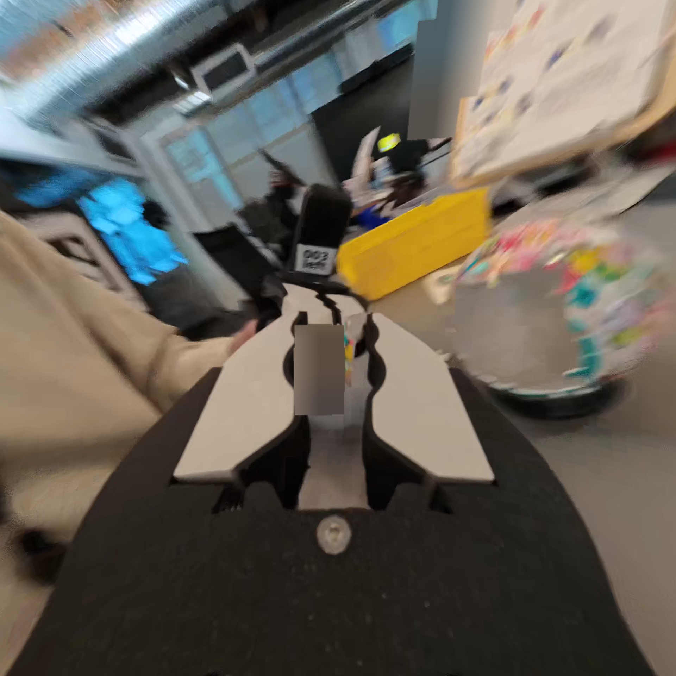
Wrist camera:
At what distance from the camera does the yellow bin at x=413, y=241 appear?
0.541 m.
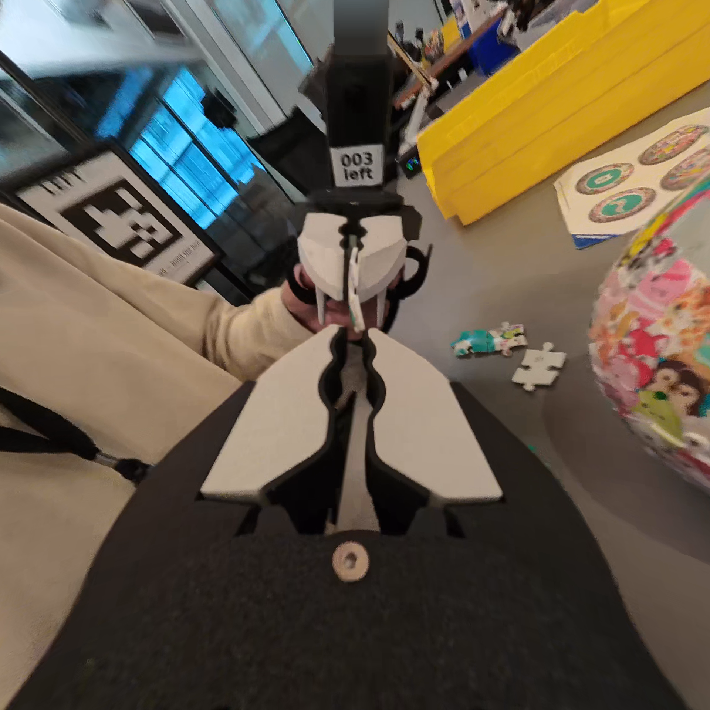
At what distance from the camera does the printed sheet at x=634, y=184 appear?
0.278 m.
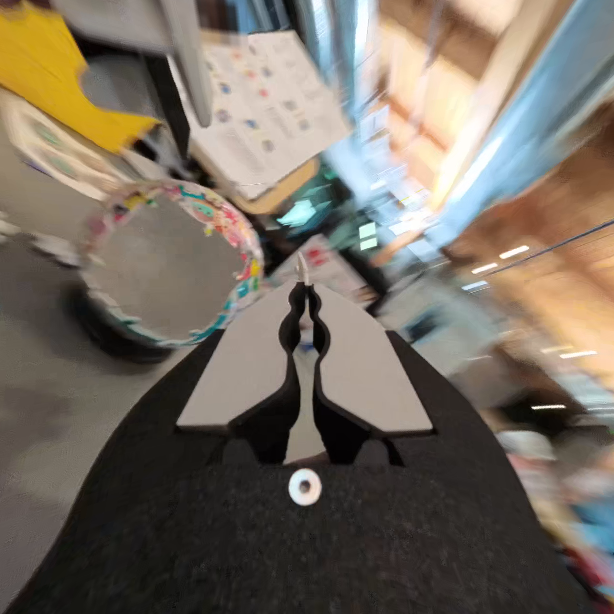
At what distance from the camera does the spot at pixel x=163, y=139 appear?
0.549 m.
